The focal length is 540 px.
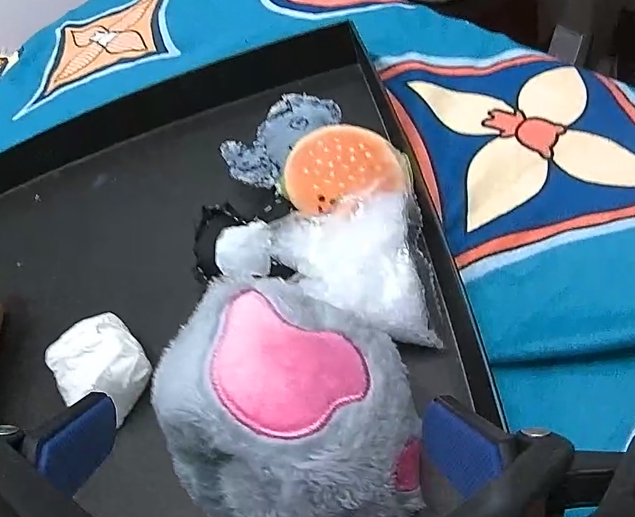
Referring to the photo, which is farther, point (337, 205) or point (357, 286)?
point (337, 205)

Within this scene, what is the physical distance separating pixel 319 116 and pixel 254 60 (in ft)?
0.24

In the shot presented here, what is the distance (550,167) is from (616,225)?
45 mm

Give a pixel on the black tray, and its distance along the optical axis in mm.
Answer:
[79, 241], 291 mm

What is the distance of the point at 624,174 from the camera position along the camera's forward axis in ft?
0.75

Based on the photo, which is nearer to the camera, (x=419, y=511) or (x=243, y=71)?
(x=419, y=511)

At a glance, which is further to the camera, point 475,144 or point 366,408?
point 475,144

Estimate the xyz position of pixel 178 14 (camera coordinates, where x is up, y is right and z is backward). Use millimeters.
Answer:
(225, -124, -454)

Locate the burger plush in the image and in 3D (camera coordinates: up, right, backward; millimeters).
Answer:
(336, 168), at (38, 8, -227)

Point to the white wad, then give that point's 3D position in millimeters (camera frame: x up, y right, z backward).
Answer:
(101,362), at (-41, -86, -203)

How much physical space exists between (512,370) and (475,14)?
0.35 m

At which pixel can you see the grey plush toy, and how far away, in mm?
(289, 416), 133 mm

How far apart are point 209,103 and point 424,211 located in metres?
0.18

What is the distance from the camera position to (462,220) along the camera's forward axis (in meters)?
0.24

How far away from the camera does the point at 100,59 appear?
1.495 ft

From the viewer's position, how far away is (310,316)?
0.510ft

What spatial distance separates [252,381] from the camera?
138 mm

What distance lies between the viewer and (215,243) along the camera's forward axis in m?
0.23

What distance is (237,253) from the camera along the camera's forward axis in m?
0.23

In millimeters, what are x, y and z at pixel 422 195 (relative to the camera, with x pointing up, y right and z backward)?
(25, 42, -212)

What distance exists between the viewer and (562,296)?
0.666 feet
